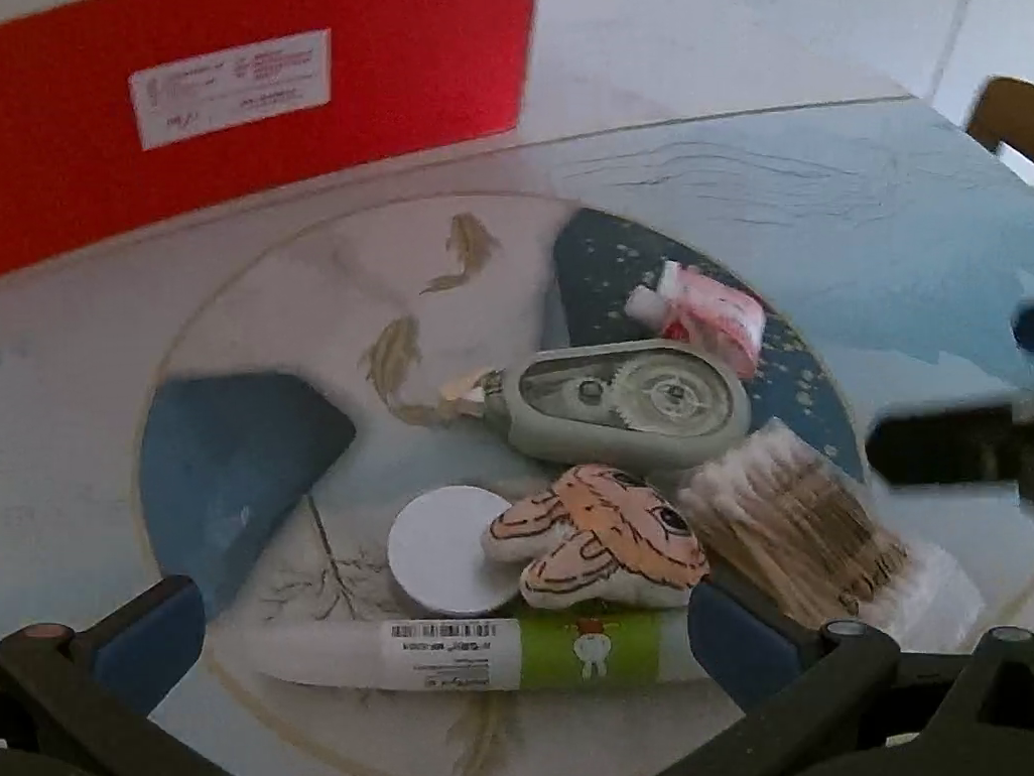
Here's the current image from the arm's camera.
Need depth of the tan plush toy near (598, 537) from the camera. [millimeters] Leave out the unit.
179
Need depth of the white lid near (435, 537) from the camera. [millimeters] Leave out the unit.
197
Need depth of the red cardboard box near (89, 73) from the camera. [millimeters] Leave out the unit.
233
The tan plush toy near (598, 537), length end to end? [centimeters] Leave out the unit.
5.4
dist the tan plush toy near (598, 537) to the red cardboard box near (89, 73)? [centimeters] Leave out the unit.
23.2
